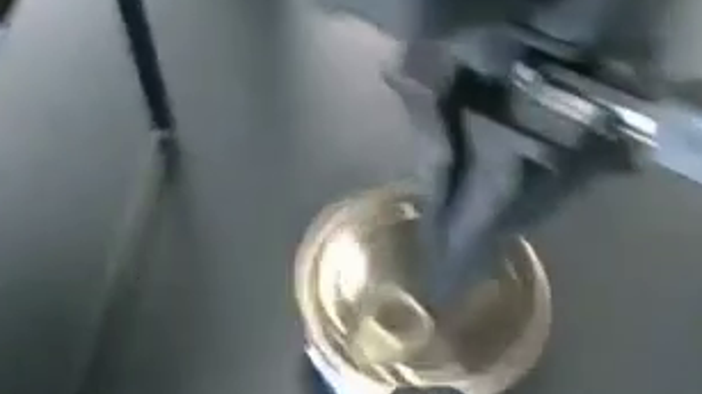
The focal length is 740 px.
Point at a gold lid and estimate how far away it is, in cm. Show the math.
Pixel: (467, 347)
Edge pixels: (301, 248), (541, 350)
Size in pixels = √((541 − 301)² + (350 − 248)²) = 261 px
Actual size ≈ 9.3 cm
Distance from the camera = focal length × actual size / size in pixels = 740 × 9.3 / 261 = 26.4 cm
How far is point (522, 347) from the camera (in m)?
0.265
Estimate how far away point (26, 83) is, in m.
0.358
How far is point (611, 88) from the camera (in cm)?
19.4
